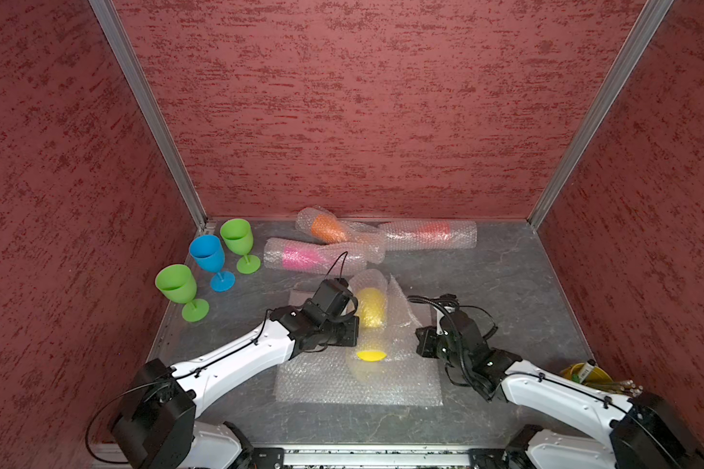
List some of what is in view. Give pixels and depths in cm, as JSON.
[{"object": "blue glass in bubble wrap", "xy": [208, 250], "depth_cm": 97.4}, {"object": "dark green glass in wrap", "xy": [237, 234], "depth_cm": 102.8}, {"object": "red glass in bubble wrap", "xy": [395, 234], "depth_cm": 108.9}, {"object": "orange glass in bubble wrap", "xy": [320, 223], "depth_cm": 111.0}, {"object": "aluminium front rail", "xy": [336, 466], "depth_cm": 76.8}]
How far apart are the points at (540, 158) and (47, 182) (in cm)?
122.6
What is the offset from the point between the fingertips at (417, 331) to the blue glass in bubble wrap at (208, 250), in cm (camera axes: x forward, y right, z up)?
9.8, -56.3, 20.3
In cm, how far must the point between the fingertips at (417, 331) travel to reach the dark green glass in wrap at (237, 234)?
58.0
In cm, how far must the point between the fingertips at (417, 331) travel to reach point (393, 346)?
7.6
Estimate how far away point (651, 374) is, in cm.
78.8
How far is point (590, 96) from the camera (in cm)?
92.9
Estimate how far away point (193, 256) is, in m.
0.93
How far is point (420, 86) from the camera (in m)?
0.89
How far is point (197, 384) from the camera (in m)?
0.45
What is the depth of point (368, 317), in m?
0.85
